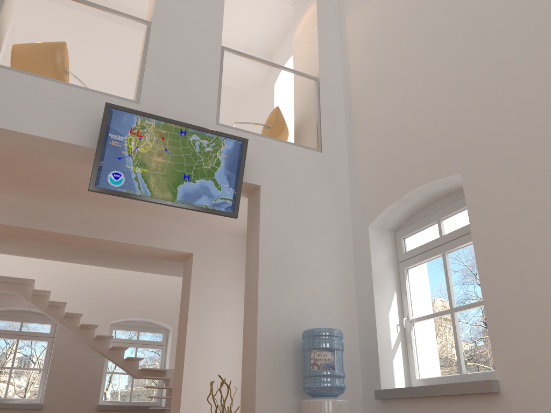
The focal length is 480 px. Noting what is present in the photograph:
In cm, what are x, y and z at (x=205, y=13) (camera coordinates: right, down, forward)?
(-82, -226, 559)

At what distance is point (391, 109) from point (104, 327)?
758cm

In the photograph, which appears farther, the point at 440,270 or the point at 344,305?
the point at 440,270

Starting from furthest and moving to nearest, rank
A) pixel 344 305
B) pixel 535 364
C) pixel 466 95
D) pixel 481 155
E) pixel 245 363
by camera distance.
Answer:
1. pixel 344 305
2. pixel 245 363
3. pixel 466 95
4. pixel 481 155
5. pixel 535 364

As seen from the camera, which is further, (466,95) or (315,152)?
(315,152)

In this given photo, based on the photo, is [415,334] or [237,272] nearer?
[415,334]

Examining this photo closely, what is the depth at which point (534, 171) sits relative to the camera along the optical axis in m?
3.34

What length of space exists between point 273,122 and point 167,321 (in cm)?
650

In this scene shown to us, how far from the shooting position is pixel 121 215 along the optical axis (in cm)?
678

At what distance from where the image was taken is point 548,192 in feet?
10.5

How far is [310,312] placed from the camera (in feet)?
15.4

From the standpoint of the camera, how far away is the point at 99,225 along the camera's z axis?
6.59 m

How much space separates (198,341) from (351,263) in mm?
2672

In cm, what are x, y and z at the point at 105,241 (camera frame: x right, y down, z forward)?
(-236, 48, 660)

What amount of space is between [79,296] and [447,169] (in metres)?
8.23

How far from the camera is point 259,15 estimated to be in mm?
8070

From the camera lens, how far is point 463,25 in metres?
4.29

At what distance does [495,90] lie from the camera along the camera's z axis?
3.80 meters

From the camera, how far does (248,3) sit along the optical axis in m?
7.83

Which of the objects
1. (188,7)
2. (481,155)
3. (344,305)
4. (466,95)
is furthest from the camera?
(188,7)

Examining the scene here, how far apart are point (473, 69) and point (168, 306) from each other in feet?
27.4

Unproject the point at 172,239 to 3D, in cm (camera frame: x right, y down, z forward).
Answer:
(-151, 48, 697)

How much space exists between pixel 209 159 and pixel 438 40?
2480 millimetres
